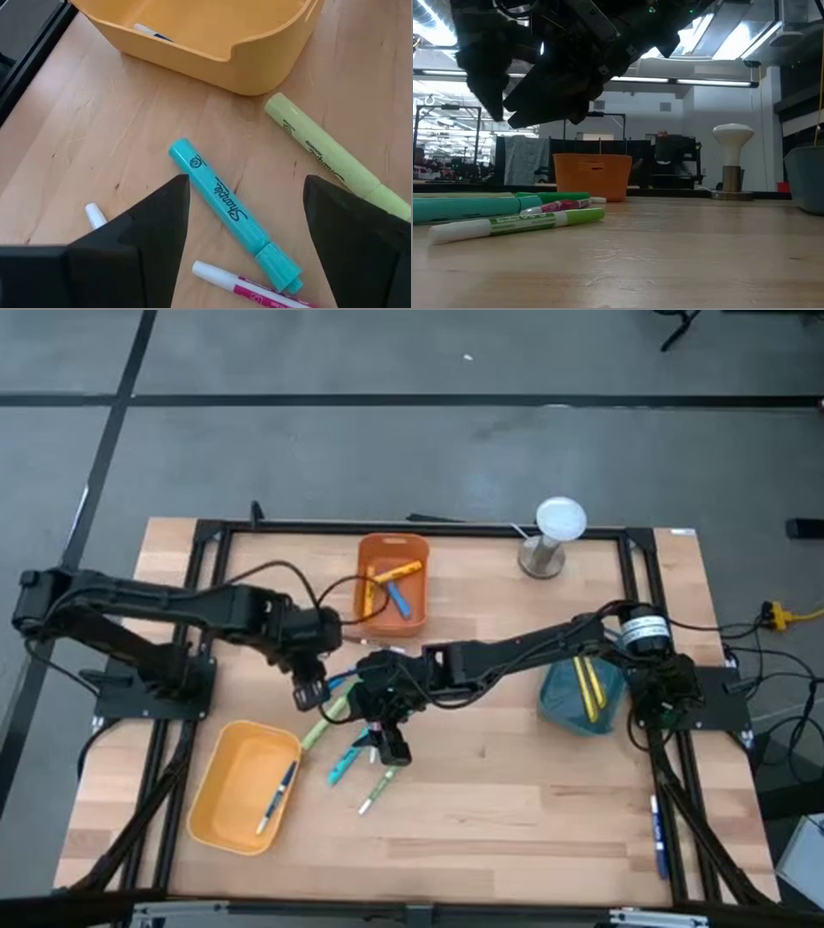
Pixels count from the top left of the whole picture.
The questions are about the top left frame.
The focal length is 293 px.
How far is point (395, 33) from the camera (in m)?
0.244
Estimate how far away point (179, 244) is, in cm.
9.7
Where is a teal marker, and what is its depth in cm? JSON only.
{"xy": [236, 212], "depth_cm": 18.4}
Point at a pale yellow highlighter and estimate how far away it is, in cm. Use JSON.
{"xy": [339, 160], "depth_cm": 19.0}
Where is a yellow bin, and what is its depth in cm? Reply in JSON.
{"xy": [200, 29], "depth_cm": 27.8}
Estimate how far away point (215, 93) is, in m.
0.247
